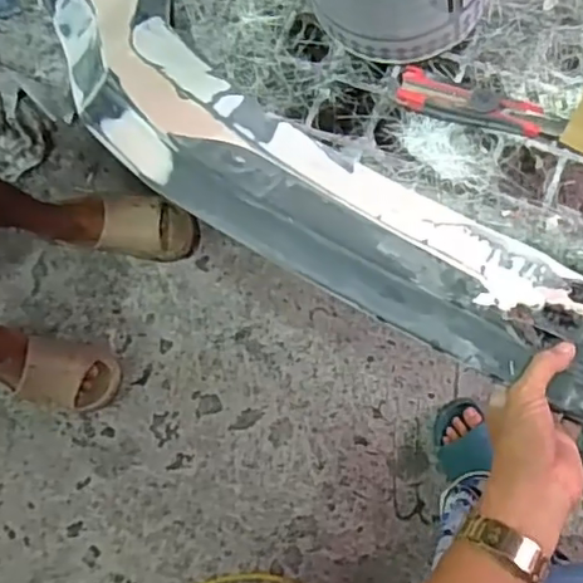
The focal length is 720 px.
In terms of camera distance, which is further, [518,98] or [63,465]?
[63,465]

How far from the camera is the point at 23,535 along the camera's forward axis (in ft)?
4.873

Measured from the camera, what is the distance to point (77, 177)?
60.89 inches

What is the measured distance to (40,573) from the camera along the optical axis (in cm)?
146.7

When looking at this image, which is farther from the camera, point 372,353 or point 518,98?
point 372,353

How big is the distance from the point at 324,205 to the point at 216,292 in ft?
2.909

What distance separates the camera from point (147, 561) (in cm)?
142.8

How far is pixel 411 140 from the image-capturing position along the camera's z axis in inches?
23.92

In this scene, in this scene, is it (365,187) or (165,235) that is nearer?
(365,187)

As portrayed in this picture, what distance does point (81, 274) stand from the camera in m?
1.498

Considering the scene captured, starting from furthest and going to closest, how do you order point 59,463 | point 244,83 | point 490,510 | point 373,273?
point 59,463 > point 244,83 > point 373,273 > point 490,510

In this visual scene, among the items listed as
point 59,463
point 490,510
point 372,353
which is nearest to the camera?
point 490,510

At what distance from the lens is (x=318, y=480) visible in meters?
1.356

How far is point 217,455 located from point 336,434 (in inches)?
8.96

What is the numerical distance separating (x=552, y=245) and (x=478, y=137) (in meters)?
0.117

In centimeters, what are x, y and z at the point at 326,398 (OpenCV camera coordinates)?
(6.9, 20.0, 136.5)

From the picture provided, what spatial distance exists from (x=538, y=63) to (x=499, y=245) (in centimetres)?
18.0

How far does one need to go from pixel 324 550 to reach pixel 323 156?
3.182 feet

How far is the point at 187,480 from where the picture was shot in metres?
1.411

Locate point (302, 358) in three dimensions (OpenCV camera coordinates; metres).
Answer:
(0.025, 0.125, 1.379)

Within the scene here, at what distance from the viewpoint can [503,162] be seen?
58.8 cm

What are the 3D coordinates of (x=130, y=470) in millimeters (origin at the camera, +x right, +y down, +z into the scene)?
(-296, 336, 1442)

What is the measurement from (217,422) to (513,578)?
102.6 cm
